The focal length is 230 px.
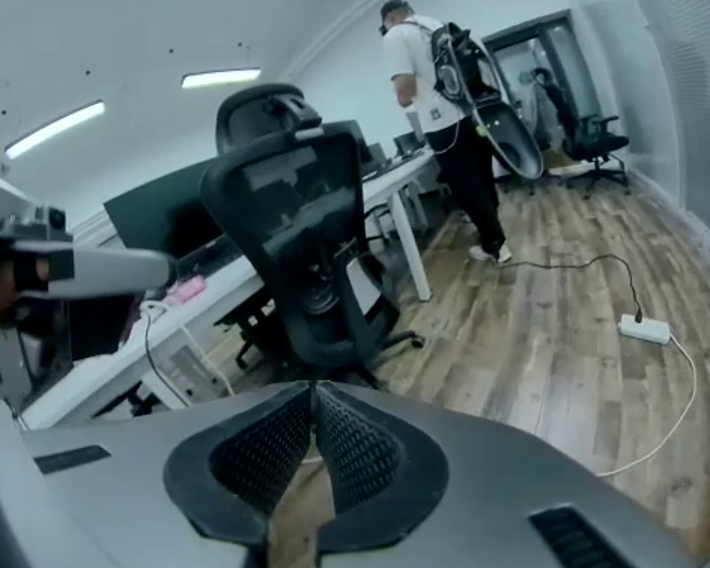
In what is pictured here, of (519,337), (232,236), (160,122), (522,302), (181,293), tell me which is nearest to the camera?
(232,236)

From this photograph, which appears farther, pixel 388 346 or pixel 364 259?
pixel 388 346

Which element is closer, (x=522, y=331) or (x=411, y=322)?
(x=522, y=331)

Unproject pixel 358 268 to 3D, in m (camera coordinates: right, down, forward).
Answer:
(0.011, -0.045, 0.658)

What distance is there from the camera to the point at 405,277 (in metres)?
1.695

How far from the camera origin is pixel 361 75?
8.092ft

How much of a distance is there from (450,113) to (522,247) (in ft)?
3.181

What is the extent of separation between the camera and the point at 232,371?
1.465m

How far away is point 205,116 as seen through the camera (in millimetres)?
2742

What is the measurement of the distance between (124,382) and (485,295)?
1.522 m

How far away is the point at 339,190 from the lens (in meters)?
0.623

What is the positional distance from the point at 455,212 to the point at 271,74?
12.497 ft

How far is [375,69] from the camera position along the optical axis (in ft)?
7.690

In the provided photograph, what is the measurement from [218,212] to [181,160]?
3815 mm

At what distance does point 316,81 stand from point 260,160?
3.797 m

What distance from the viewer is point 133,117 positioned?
186.9 centimetres

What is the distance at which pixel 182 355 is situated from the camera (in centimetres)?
123.3

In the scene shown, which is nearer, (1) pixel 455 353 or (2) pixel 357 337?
(2) pixel 357 337

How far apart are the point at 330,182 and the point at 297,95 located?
256 mm

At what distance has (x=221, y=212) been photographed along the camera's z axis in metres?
0.367

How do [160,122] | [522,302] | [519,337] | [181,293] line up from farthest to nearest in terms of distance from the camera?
[160,122]
[522,302]
[519,337]
[181,293]

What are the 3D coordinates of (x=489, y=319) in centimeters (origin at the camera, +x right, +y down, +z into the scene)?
(66.3, 17.6, 105.9)

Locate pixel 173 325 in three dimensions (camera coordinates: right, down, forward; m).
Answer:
(-0.415, 0.103, 0.424)
